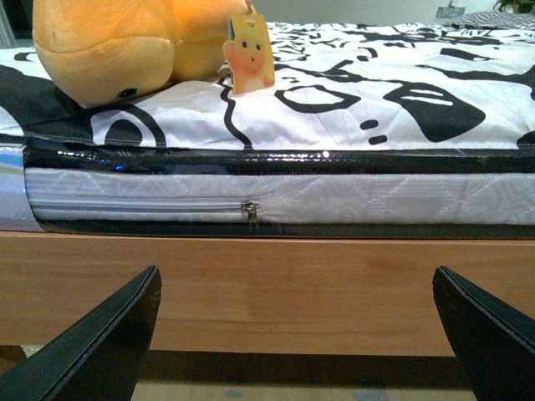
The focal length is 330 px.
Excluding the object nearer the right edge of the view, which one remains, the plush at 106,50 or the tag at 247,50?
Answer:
The plush
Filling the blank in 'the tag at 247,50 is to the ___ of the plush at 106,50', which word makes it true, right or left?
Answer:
Right
